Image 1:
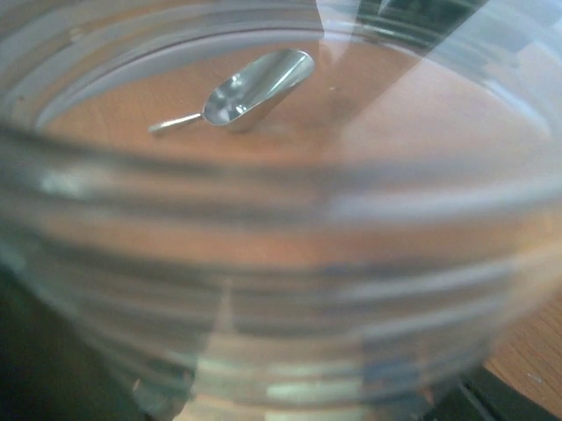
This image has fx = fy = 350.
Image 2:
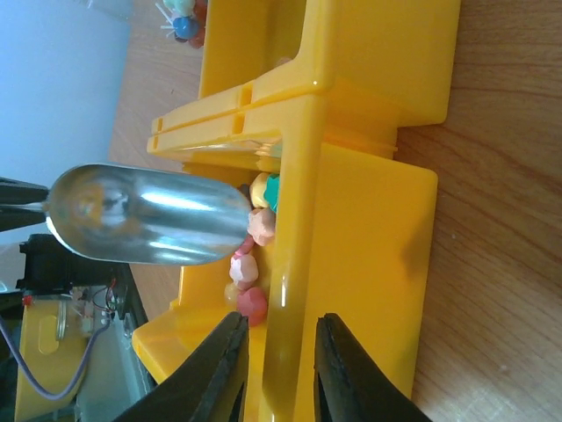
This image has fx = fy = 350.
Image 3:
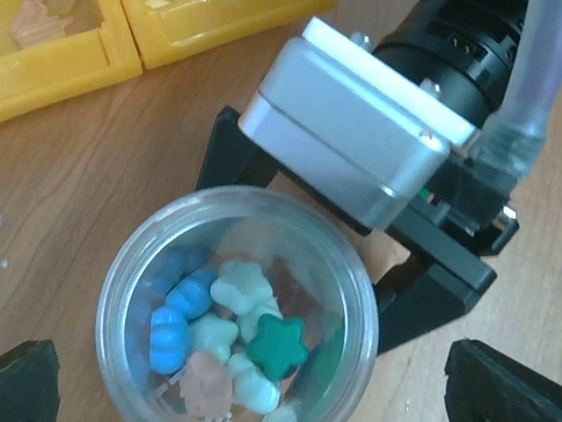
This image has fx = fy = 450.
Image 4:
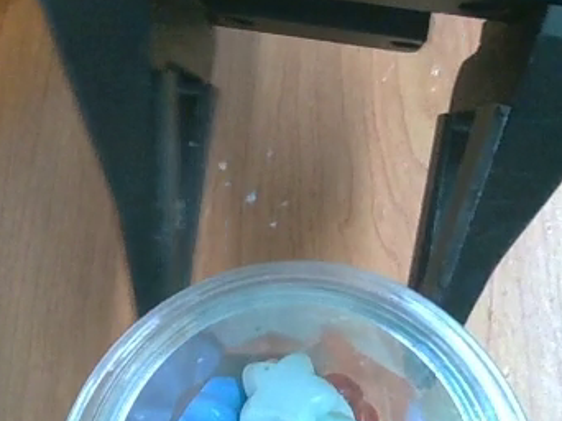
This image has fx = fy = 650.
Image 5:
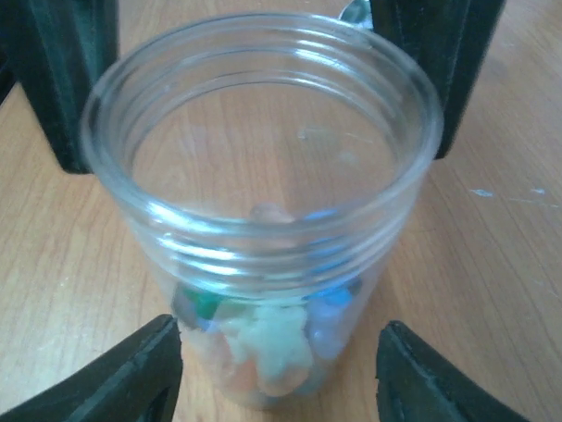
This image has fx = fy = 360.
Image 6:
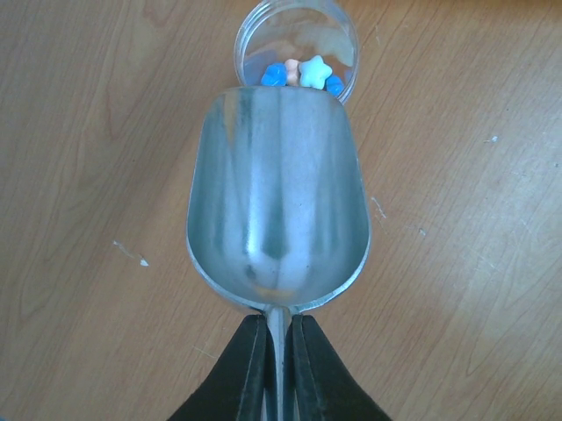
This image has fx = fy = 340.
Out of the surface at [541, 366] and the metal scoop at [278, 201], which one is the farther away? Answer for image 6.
The surface at [541, 366]
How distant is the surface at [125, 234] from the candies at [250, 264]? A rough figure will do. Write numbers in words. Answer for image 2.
Eight centimetres
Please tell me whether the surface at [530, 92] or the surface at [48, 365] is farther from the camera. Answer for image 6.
The surface at [48, 365]
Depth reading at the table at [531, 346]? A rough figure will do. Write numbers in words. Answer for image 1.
Seventeen centimetres
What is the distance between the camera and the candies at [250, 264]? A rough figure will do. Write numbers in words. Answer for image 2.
Twenty-two centimetres
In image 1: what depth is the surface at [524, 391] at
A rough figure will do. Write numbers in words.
Sixteen centimetres
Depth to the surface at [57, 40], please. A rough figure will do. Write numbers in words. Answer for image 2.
Sixty-four centimetres
